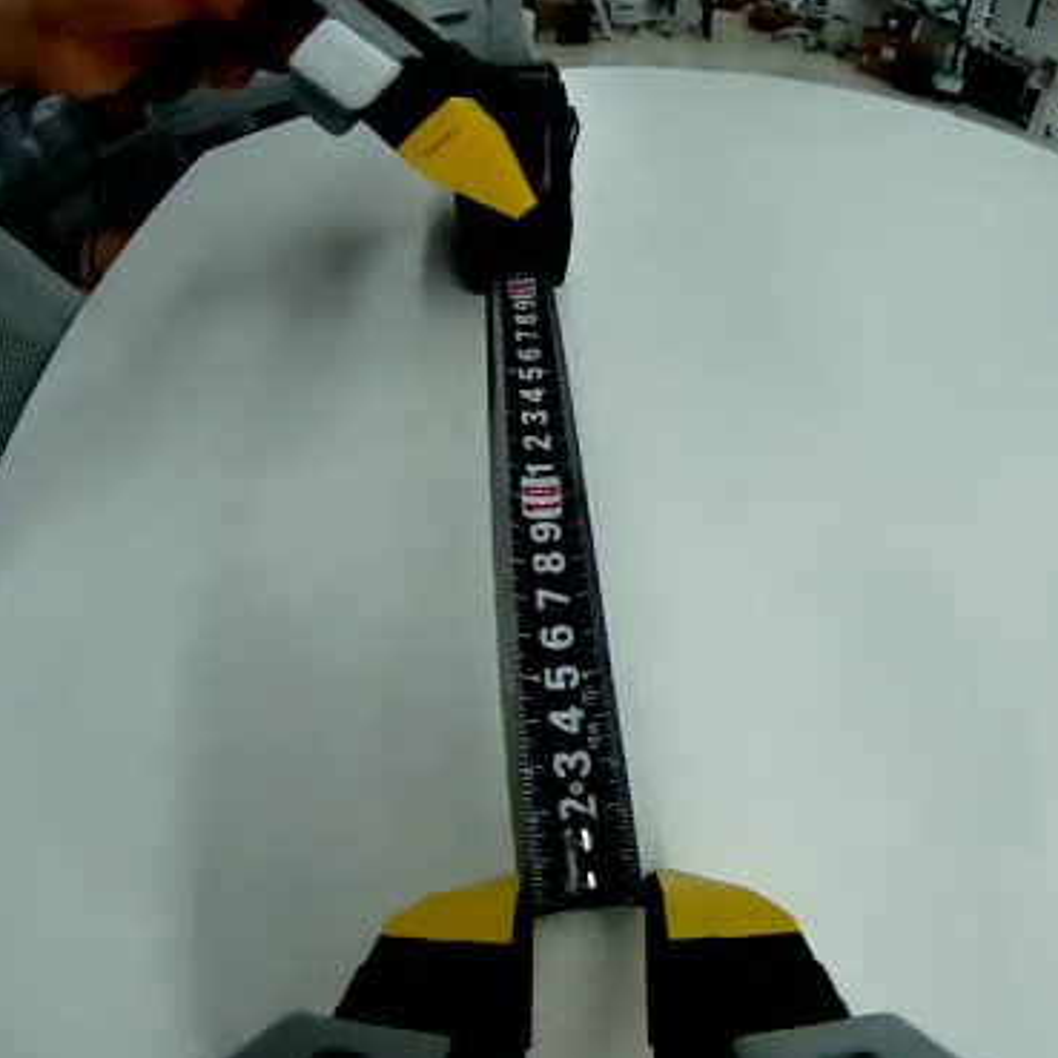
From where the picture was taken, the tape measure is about 119 mm away.
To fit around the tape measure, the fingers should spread 23 mm.
